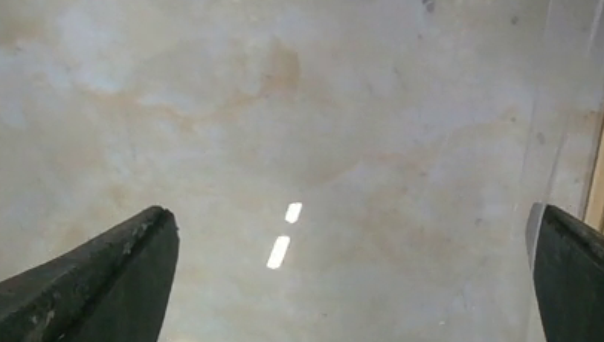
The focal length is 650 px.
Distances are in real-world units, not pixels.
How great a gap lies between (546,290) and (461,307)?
0.128 meters

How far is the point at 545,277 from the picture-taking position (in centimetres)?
13.1

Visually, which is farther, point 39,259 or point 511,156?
point 39,259

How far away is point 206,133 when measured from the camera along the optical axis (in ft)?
0.820

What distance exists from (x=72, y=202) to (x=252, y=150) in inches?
4.23

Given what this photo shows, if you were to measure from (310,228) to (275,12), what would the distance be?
0.091m

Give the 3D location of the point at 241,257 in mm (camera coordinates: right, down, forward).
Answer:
(-25, 37, 286)

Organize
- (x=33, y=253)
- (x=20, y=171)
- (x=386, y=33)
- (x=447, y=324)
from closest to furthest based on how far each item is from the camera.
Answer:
(x=386, y=33) < (x=447, y=324) < (x=20, y=171) < (x=33, y=253)

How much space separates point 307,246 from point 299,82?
7.6 centimetres

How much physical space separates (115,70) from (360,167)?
100 mm

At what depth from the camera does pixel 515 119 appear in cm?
19.7

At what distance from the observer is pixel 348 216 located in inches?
9.75

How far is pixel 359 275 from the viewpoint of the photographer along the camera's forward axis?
26.5 centimetres

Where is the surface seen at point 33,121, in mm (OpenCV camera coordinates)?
(-113, -22, 284)

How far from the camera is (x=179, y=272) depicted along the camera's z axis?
30.8 cm

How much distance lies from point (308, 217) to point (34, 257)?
16.7 centimetres

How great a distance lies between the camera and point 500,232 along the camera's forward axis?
22.5cm

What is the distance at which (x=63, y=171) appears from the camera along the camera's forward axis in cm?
29.6

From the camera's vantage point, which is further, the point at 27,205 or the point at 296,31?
the point at 27,205

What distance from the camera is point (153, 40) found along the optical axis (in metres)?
0.233

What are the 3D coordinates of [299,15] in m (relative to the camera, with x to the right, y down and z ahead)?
(0.000, -0.050, 0.204)

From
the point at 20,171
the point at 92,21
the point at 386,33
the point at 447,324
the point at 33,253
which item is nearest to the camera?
the point at 386,33
